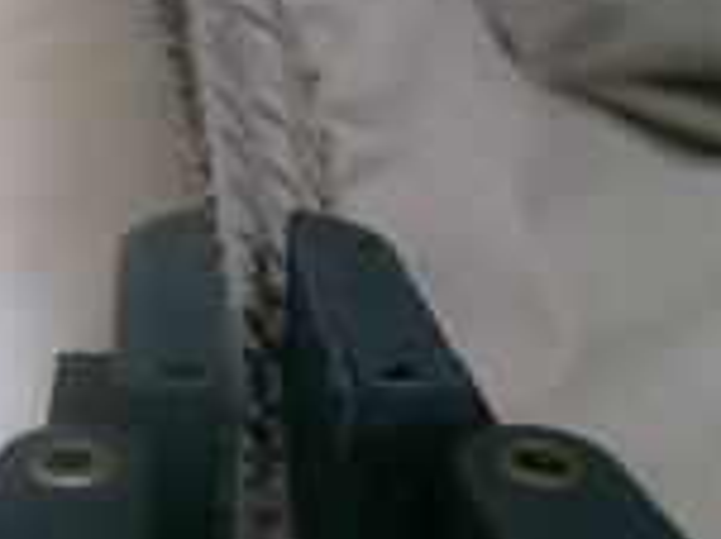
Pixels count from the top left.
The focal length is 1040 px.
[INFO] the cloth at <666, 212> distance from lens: 208 mm.
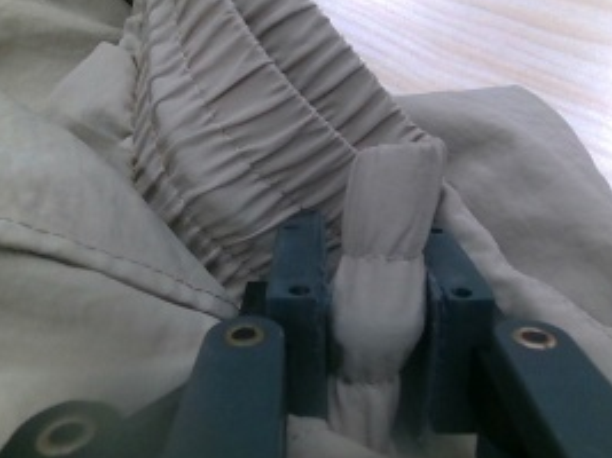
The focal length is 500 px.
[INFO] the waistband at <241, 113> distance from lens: 101 mm.
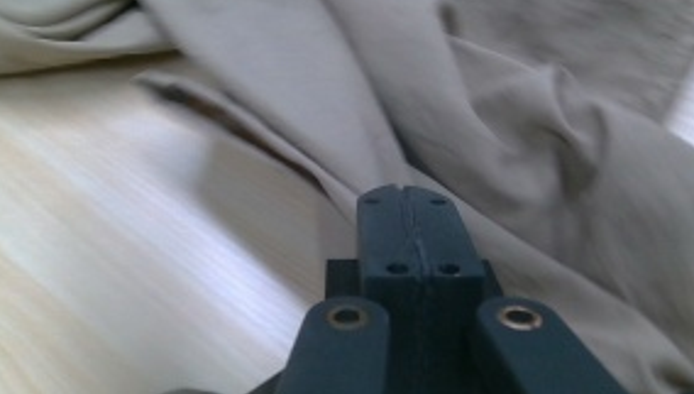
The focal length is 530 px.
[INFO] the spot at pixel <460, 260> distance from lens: 84 mm.
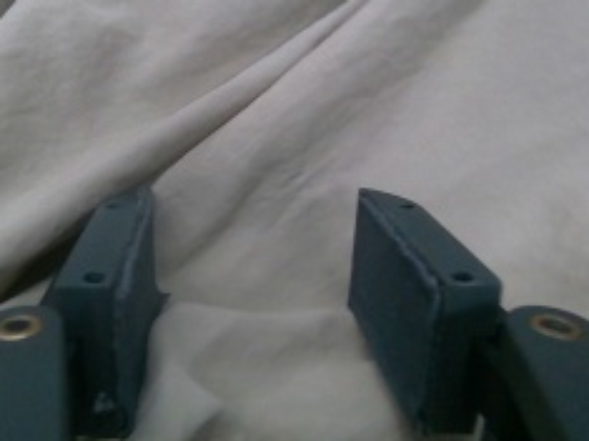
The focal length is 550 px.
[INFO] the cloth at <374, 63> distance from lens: 148 mm.
